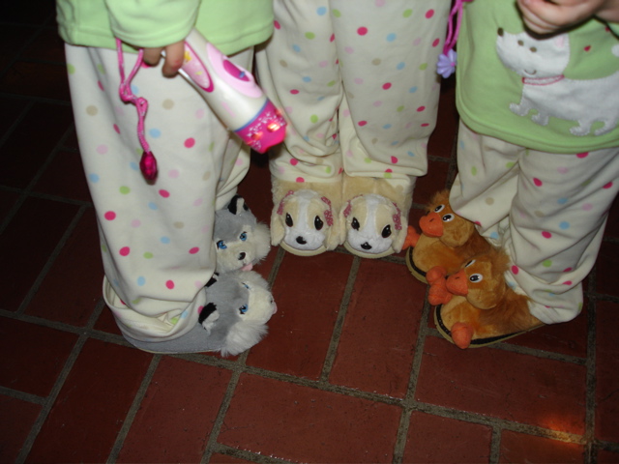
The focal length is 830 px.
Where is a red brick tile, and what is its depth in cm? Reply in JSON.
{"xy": [504, 386], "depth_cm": 98.6}
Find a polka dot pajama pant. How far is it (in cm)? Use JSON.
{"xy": [159, 208], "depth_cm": 84.8}
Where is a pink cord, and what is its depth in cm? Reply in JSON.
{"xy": [140, 108], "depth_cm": 74.8}
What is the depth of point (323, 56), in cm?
88.9
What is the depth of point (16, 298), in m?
1.087
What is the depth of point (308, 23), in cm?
85.1
